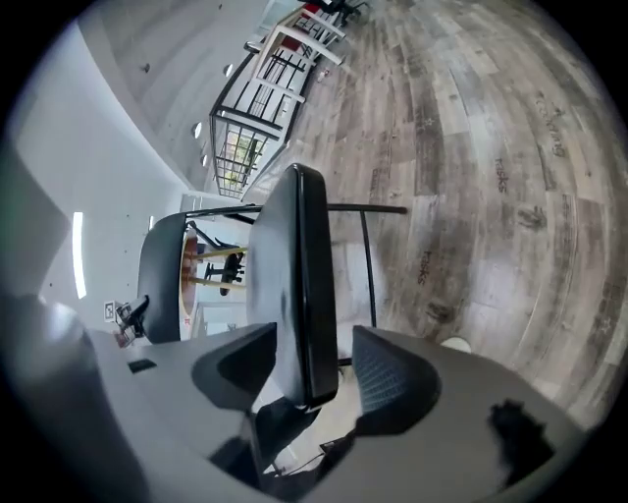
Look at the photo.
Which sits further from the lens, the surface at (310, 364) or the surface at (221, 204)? The surface at (221, 204)
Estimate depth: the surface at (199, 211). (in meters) 0.374 m
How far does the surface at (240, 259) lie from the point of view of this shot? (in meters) 1.683 m
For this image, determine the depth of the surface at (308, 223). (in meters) 0.175 m
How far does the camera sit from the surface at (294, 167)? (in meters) 0.195 m
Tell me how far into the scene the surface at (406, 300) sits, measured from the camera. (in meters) 0.414 m
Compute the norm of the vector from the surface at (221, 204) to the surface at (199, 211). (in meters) 5.731 m
